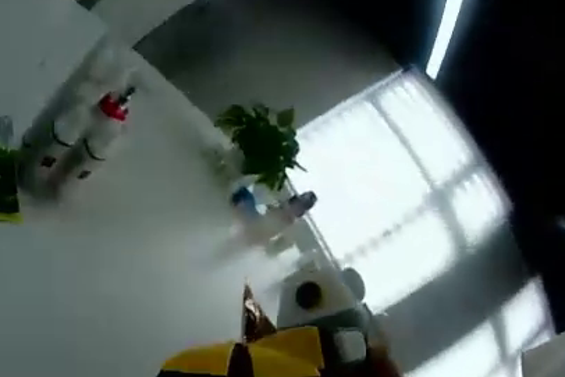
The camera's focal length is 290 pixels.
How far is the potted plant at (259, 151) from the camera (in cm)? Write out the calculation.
Physical size ≈ 33.6 cm
Opposite edges: (253, 105), (265, 186)
Apparent size = √((265 - 253)² + (186 - 105)²) = 82 px
Depth = focal length · physical size / apparent size = 290 · 33.6 / 82 = 118.8 cm
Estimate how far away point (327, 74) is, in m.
2.45
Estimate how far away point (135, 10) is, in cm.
208.3
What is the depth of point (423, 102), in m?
2.19
